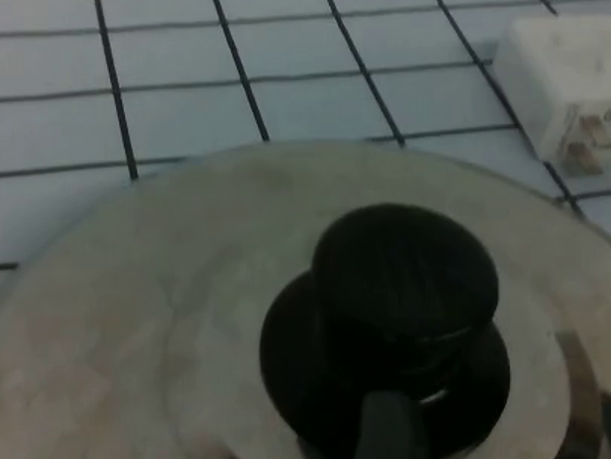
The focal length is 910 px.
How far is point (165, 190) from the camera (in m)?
0.24
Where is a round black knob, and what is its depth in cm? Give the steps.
Position in the image: (405, 280)
Endpoints: (314, 286), (492, 315)
Apparent size = sqrt((492 - 314)^2 + (315 - 286)^2) = 180 px
True size ≈ 3.3 cm
Distance = focal length * true size / apparent size = 910 * 3.3 / 180 = 16.7 cm
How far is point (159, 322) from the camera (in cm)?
19.8
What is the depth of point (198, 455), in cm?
17.4
